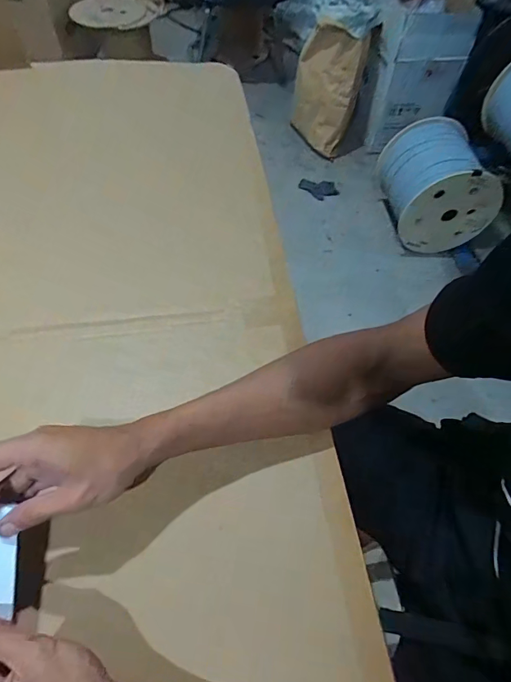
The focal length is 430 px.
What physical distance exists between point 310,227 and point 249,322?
122.3cm

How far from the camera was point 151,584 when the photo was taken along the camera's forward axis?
36.1 cm

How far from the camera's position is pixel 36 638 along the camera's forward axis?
279mm

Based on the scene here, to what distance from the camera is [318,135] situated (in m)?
1.89

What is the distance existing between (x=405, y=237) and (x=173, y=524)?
4.655ft

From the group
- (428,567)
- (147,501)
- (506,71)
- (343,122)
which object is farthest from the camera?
(343,122)

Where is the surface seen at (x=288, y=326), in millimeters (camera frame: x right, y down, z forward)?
(40, -18, 519)

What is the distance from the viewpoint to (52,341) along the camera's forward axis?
49.4 cm

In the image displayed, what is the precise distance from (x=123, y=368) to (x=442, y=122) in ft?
5.11

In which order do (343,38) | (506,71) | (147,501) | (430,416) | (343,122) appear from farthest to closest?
(343,122), (343,38), (506,71), (430,416), (147,501)

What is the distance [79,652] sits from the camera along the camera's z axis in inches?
11.19

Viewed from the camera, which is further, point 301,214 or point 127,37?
point 127,37

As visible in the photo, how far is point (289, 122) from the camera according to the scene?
182.0 centimetres

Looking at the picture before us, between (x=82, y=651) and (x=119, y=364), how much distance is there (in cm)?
28.1

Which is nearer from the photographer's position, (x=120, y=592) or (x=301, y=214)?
(x=120, y=592)

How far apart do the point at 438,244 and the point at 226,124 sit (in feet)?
3.63

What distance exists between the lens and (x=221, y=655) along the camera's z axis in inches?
13.40

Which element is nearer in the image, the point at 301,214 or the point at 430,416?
the point at 430,416

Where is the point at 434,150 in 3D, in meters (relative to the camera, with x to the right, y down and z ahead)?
(0.635, -0.678, 1.546)

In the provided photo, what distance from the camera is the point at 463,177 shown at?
4.527 feet

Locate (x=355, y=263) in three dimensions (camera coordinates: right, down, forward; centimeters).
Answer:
(36.0, -27.9, 156.0)

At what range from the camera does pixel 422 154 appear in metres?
1.55

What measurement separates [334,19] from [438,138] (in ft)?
2.00
